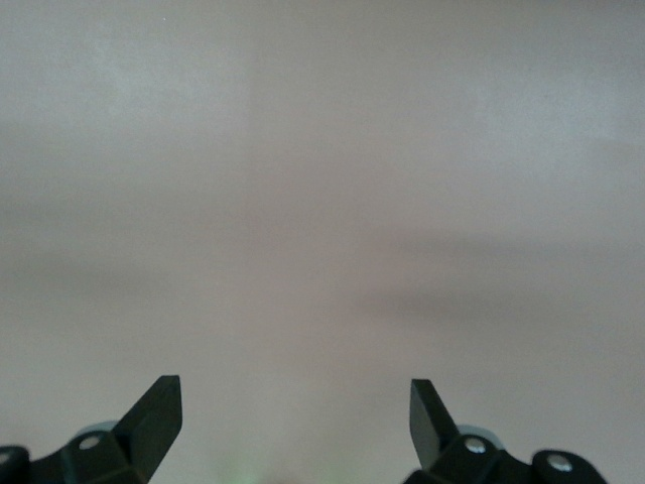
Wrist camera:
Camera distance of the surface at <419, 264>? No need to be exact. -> Around 562mm.
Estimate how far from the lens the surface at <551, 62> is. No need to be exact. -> Around 496mm.
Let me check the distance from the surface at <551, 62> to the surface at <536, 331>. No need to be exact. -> Around 378mm.
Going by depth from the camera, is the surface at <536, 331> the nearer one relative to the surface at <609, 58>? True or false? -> False.
